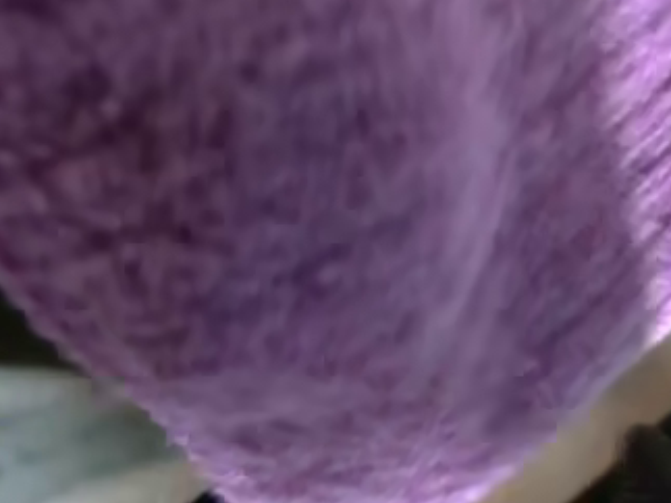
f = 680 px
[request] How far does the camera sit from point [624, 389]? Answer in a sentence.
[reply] It's about 24.3 centimeters away.
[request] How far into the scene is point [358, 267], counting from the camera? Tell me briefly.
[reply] 6.9 centimeters, roughly.
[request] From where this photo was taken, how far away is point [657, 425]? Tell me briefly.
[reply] Approximately 35.8 centimeters.
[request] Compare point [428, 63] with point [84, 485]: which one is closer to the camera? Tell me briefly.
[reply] Closer: point [428, 63]
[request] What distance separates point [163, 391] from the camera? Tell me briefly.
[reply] Estimated at 7.1 centimeters.
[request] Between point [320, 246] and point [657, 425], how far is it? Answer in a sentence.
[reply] My estimate is 35.7 centimeters.
